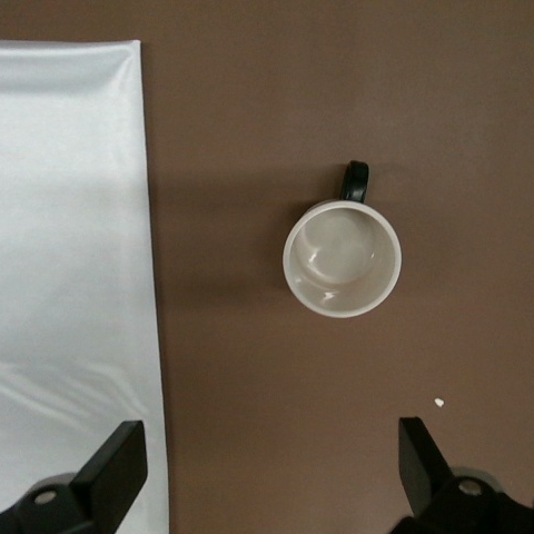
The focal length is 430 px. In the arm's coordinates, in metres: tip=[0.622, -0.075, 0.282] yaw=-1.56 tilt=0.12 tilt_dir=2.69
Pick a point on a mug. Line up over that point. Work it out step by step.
Mug: at (342, 249)
Where the gripper would land: (299, 285)
Error right in the image ≈ 0.038 m
Error up in the image ≈ 0.017 m
Image right, in the arm's axes = (cos(yaw), sin(yaw)) = (cos(-1.56), sin(-1.56)) = (0.011, -1.000)
Image up, in the arm's axes = (-sin(yaw), cos(yaw)) = (1.000, 0.011)
Move = error right × image right + error up × image up = 0.038 × (0.011, -1.000) + 0.017 × (1.000, 0.011) = (0.017, -0.038) m
New position = tip + move = (0.622, -0.075) + (0.017, -0.038) = (0.639, -0.113) m
Distance to move = √(0.017² + (-0.038)²) = 0.042 m
Lined up already (within 0.02 m)? 0.042 ≥ 0.02, so no
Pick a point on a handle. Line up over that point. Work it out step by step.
Handle: at (355, 184)
Where the gripper would land: (299, 285)
Error right in the image ≈ 0.047 m
Error up in the image ≈ 0.082 m
Image right, in the arm's axes = (cos(yaw), sin(yaw)) = (cos(-1.56), sin(-1.56)) = (0.011, -1.000)
Image up, in the arm's axes = (-sin(yaw), cos(yaw)) = (1.000, 0.011)
Move = error right × image right + error up × image up = 0.047 × (0.011, -1.000) + 0.082 × (1.000, 0.011) = (0.083, -0.046) m
New position = tip + move = (0.622, -0.075) + (0.083, -0.046) = (0.705, -0.121) m
Distance to move = √(0.083² + (-0.046)²) = 0.095 m
Lined up already (within 0.02 m)? 0.095 ≥ 0.02, so no
